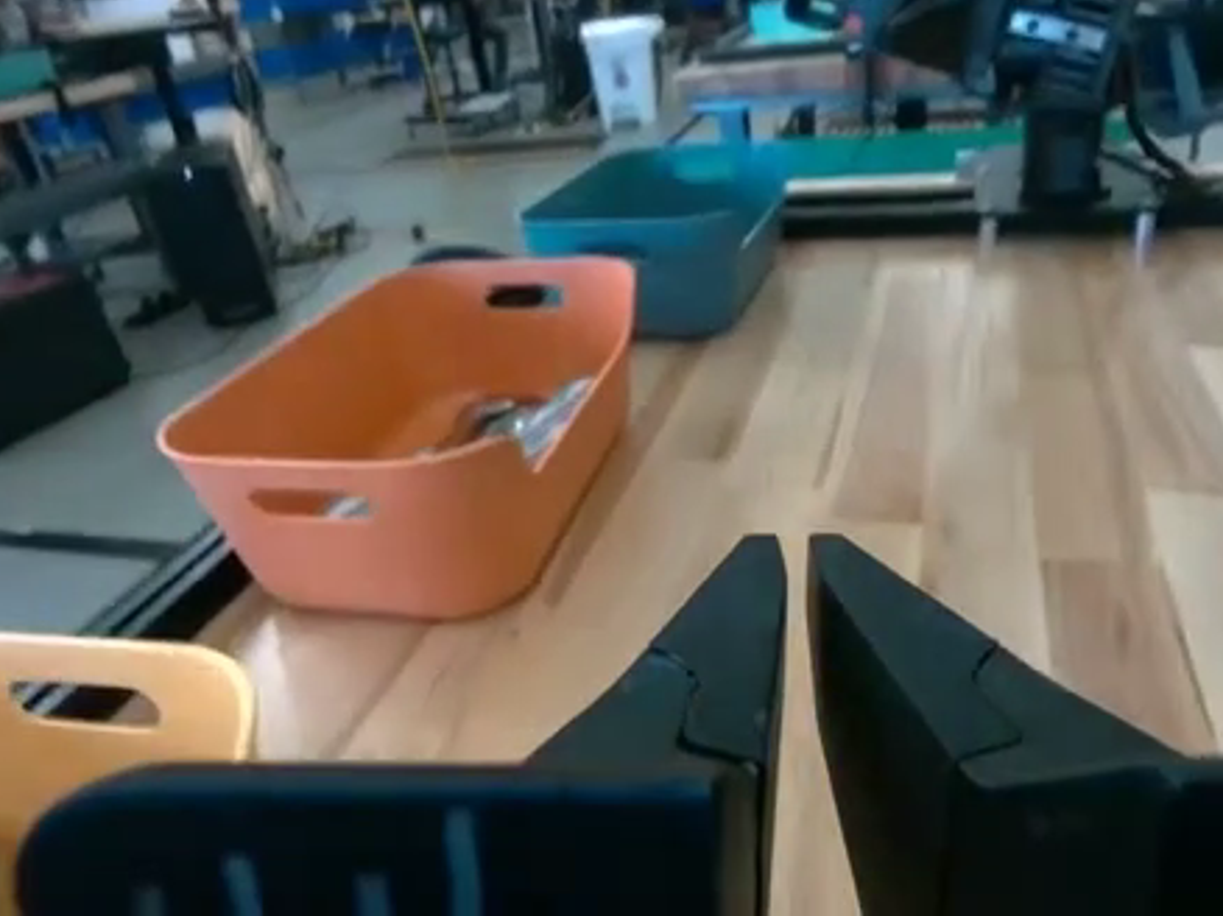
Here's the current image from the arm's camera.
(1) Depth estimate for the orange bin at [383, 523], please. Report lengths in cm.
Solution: 31.3
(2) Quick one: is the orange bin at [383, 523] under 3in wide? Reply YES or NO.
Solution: NO
